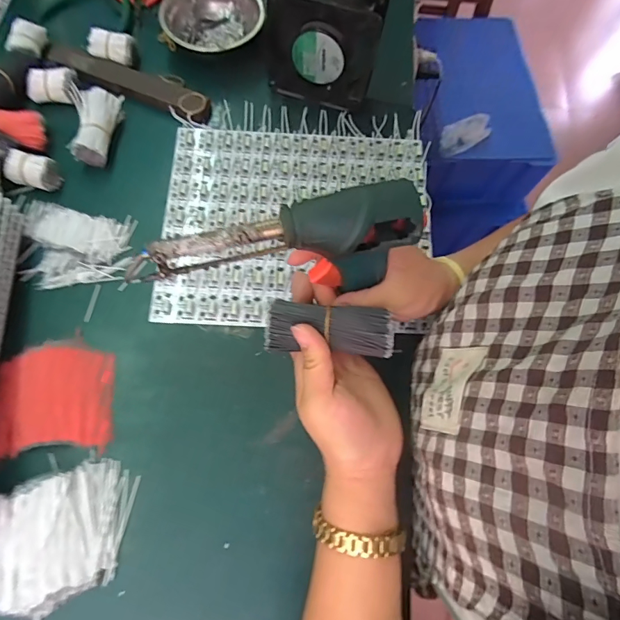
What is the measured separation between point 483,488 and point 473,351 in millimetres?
87

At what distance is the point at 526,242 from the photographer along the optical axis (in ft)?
0.904

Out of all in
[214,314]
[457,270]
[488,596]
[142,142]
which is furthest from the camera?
[142,142]

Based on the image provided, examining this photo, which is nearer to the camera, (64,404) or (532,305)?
(532,305)

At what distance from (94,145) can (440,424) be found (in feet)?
1.429

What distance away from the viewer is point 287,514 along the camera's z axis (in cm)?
34.9

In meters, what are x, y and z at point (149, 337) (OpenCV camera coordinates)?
(-0.157, 0.027, 0.389)

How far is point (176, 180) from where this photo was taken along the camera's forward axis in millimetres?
458

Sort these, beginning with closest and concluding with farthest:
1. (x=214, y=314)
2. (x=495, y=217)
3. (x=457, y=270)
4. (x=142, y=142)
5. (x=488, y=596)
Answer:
(x=488, y=596) < (x=457, y=270) < (x=214, y=314) < (x=142, y=142) < (x=495, y=217)

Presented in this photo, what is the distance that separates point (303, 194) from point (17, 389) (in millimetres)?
345

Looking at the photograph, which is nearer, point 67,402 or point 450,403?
point 450,403

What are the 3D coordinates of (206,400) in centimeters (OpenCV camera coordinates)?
(-9.8, 8.5, 37.4)

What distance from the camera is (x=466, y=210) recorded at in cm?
108.4

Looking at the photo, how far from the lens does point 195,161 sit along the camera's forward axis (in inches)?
18.46

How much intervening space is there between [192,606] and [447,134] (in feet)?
3.125

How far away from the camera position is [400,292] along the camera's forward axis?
0.306 meters

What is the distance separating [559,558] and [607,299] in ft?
0.418

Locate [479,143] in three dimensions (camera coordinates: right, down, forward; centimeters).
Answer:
(36.7, -36.4, 92.6)

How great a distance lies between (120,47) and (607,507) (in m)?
0.627

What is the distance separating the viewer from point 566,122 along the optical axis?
1.804 meters

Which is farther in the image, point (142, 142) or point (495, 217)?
point (495, 217)

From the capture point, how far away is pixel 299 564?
0.336 m

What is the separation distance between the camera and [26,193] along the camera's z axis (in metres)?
0.438
